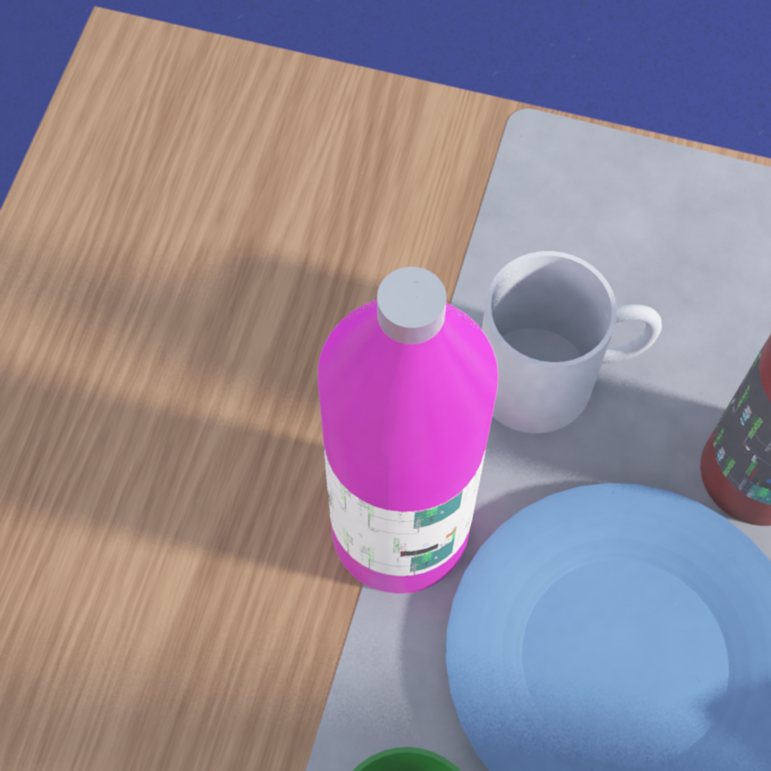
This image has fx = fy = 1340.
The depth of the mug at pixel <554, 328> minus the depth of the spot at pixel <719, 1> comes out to -45 in.
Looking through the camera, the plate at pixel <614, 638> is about 33 in away.
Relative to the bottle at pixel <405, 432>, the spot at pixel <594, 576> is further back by 9 in.
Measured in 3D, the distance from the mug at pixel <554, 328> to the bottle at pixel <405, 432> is 12 in.
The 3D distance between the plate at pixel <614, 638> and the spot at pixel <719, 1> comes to 58 in.
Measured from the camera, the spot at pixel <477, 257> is 37 in away.
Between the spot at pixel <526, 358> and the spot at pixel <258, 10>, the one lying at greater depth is the spot at pixel <258, 10>.
